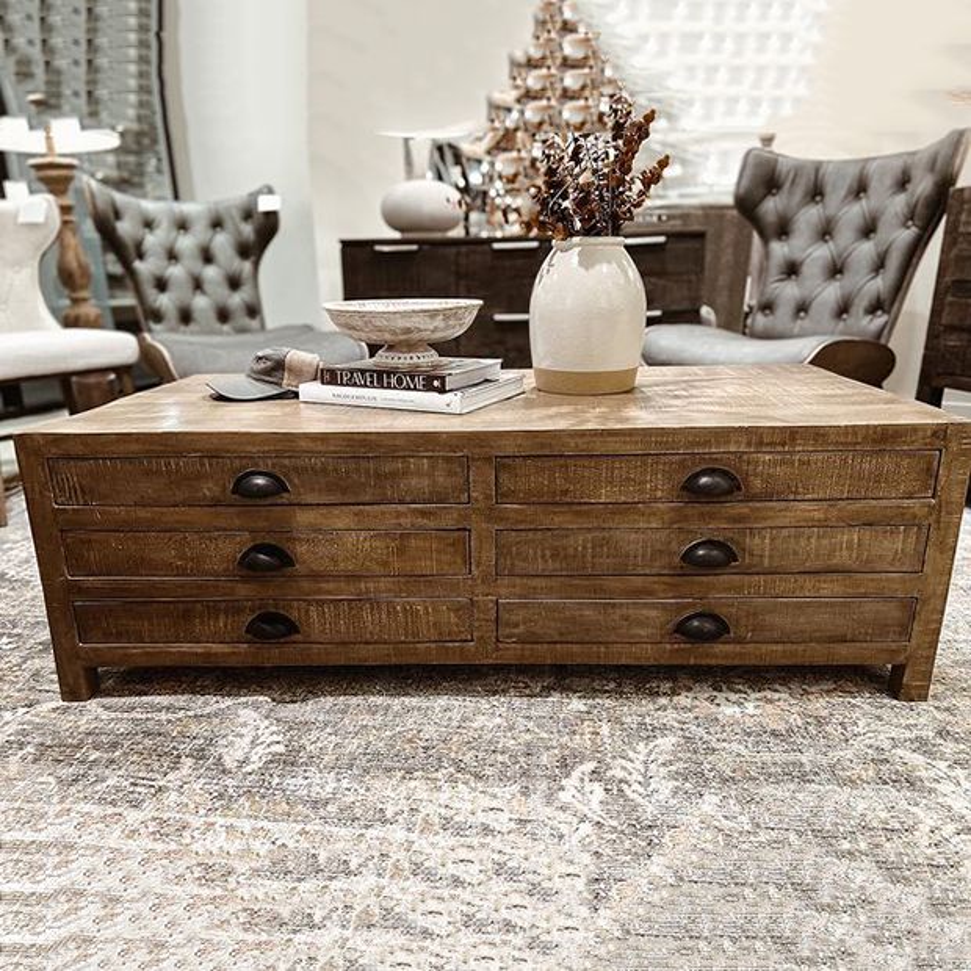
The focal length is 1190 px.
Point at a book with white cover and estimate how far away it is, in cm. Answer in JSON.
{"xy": [417, 398], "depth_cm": 182.8}
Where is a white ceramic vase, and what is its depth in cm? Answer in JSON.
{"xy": [588, 318], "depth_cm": 190.7}
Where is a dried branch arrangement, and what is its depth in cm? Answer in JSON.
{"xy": [595, 176], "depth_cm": 189.4}
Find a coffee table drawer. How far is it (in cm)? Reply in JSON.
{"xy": [716, 476], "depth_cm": 173.6}
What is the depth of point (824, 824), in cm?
156.1
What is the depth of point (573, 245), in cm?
191.1
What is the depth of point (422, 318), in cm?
187.3
